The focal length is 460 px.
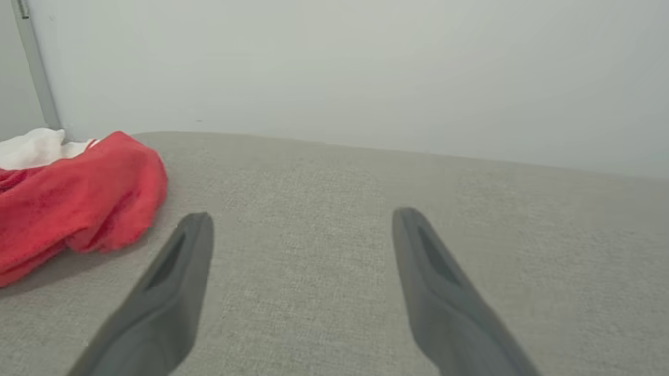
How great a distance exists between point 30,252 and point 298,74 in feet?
1.559

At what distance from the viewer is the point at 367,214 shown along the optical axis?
14.43 inches

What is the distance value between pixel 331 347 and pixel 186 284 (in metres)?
0.182

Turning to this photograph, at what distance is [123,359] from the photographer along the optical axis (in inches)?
2.68

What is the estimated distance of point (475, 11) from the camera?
594 mm

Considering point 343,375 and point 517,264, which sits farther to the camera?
point 517,264

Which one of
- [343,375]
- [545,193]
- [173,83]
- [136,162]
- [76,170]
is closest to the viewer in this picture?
[343,375]

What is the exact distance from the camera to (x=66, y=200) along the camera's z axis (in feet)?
0.935

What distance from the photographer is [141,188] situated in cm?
34.4

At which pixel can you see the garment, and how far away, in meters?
(24,209), 0.270 meters

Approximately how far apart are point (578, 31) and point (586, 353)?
472mm

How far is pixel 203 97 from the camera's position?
72.3cm

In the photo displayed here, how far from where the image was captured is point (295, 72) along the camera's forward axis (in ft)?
2.213

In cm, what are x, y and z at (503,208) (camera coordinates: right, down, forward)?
(14.2, 1.7, 38.7)

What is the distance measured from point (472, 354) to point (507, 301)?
235 millimetres

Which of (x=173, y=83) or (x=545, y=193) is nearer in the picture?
(x=545, y=193)

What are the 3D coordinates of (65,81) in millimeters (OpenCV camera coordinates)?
(-460, -182, 756)

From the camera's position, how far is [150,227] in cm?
34.2
